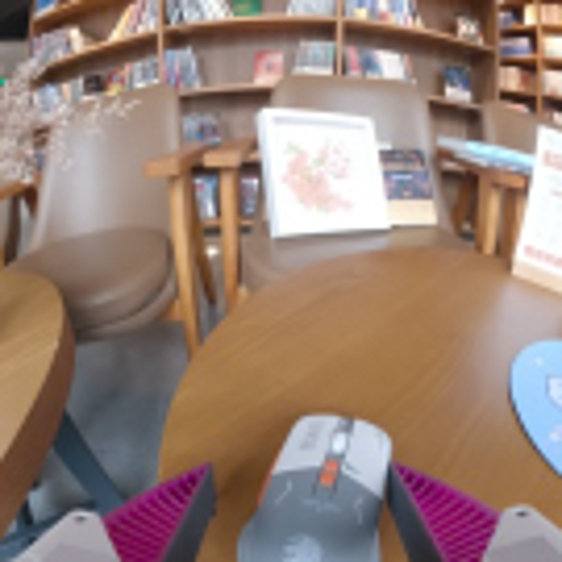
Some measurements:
- Point (251, 39): how much farther than point (118, 305)?
- 105.3 cm
- how far away is point (364, 222) from the camera in this shot
- 81.2 cm
- Looking at this photo, what's the depth of point (455, 401)?
- 24.4 cm
